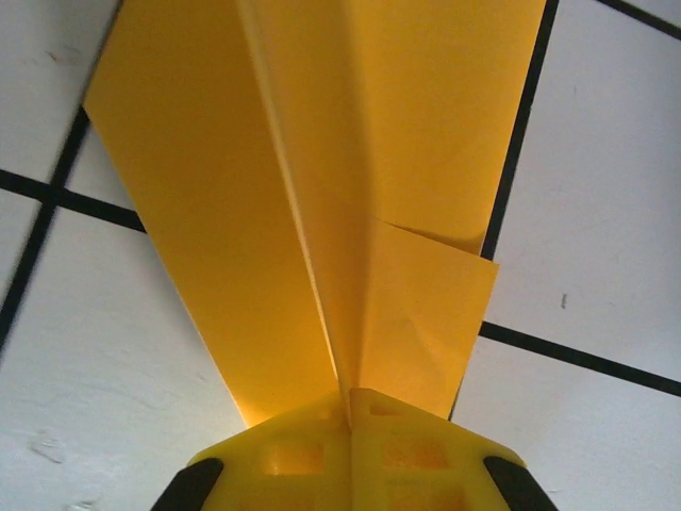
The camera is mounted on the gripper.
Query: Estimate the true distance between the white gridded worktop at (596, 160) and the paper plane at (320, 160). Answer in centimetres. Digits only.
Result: 7.8
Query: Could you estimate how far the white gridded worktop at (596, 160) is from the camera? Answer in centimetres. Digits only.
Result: 11.5
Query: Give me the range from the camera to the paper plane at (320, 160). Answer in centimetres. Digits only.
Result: 9.7
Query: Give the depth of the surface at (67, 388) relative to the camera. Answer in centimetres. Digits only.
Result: 8.8
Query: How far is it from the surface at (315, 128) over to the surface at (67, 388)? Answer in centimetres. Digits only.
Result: 7.8
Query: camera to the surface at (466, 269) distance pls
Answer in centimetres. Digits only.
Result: 10.3
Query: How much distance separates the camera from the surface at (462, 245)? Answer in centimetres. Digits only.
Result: 10.5
